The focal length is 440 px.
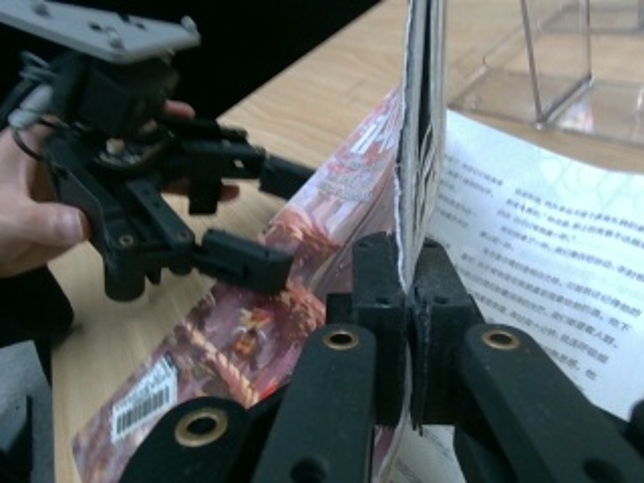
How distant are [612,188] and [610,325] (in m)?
0.07

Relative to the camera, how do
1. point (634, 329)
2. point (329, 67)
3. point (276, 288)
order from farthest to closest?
1. point (329, 67)
2. point (276, 288)
3. point (634, 329)

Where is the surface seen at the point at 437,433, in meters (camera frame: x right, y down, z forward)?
(0.041, 0.068, 0.151)

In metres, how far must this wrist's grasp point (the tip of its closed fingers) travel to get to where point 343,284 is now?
0.09

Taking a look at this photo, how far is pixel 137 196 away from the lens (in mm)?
207

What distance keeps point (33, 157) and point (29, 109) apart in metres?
0.02

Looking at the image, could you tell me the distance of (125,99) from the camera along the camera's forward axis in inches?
8.28

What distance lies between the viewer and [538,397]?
0.182 feet

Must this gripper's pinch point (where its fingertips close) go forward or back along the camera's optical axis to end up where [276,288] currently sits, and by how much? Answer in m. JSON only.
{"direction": "forward", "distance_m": 0.091}

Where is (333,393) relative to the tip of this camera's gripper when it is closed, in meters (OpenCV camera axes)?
(-0.016, 0.014, -0.054)

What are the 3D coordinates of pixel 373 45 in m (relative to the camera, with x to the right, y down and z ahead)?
(0.056, -0.212, 0.468)

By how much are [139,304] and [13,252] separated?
94 mm

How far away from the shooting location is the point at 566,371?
0.15 meters

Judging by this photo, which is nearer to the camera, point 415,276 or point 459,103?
point 415,276

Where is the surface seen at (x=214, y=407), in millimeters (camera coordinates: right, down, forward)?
(-14, 22, 59)

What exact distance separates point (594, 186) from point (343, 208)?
12.1 centimetres

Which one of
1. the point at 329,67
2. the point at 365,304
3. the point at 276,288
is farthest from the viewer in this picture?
the point at 329,67

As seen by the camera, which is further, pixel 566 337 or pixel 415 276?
pixel 566 337

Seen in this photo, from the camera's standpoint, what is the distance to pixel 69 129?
21.8 centimetres

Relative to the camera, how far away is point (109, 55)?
0.20 meters

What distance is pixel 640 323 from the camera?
0.484 feet

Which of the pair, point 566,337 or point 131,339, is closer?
point 566,337

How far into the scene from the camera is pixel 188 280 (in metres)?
0.32

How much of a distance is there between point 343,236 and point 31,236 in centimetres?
15.6

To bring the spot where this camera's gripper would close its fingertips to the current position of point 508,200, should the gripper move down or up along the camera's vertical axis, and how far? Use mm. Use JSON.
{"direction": "up", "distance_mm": 27}

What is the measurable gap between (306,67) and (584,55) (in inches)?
12.36

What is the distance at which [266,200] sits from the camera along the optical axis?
0.34 metres
